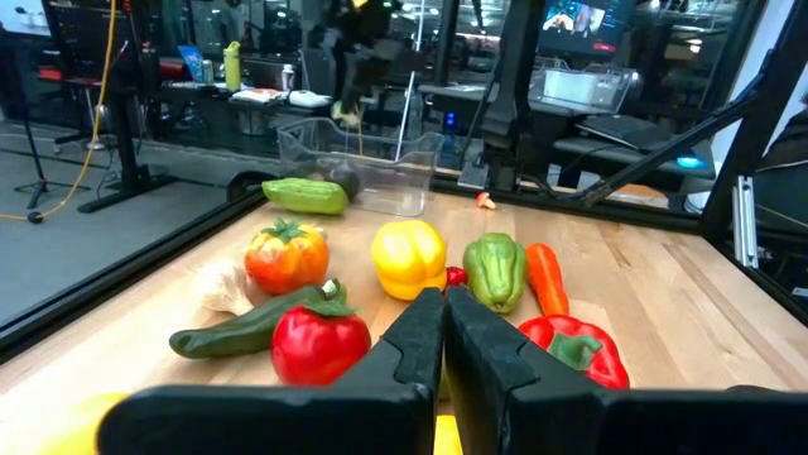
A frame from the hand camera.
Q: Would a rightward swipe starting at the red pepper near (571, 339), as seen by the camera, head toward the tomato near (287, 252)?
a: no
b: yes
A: a
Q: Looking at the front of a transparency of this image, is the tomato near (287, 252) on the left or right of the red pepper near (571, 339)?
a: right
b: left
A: b
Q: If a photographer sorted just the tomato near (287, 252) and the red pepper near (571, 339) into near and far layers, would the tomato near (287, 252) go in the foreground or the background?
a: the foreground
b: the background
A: b
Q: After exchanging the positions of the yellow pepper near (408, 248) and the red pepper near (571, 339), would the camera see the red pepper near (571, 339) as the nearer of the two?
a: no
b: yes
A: a
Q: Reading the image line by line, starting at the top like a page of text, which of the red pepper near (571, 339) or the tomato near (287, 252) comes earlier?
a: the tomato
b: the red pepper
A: a
